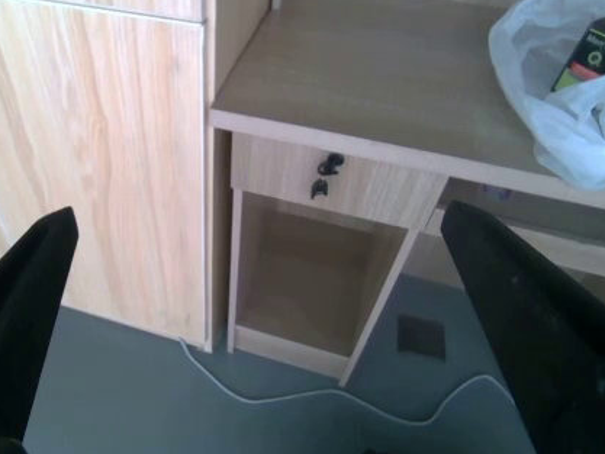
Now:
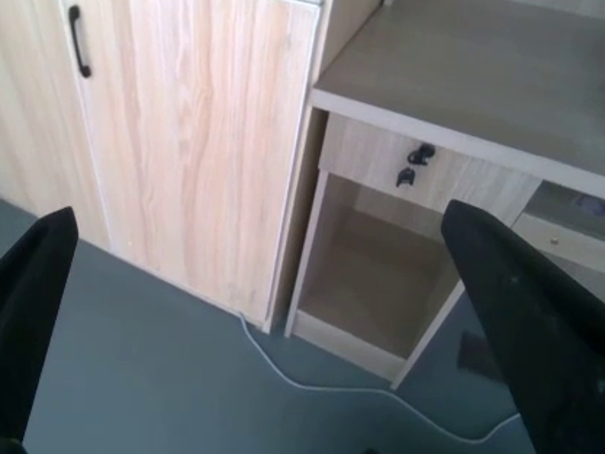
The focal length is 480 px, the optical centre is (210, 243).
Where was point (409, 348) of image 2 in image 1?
[352, 345]
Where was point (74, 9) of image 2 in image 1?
out of view
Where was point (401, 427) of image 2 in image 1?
[354, 424]
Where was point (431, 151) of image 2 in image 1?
[340, 160]
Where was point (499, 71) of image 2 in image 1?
[393, 68]
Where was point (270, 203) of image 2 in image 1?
[188, 228]
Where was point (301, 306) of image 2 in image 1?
[239, 322]
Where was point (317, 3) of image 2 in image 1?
[199, 22]
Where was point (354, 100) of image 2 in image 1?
[255, 117]
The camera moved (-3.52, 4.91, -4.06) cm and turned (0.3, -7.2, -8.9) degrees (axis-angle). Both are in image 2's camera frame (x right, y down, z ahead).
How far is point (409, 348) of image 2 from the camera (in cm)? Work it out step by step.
Same point in image 1: (352, 345)
Lens distortion: small
Without the rotation = (352, 345) rotated by (-0.3, 7.2, 8.9) degrees = (402, 379)
Parallax in y = 379 - 348 = 31 px
Pixels from centre = 379 - 243 = 136 px
Depth = (focal length * move down - pixels from centre * move ahead) / parallax = (480 * 4.91 - 136 * (-4.06)) / 31 = (2356.8 - (-552.16)) / 31 = 2908.96 / 31 = 93.8 cm
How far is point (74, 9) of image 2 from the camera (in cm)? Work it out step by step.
Same point in image 1: out of view, so can't triangulate
Depth: about 71.2 cm
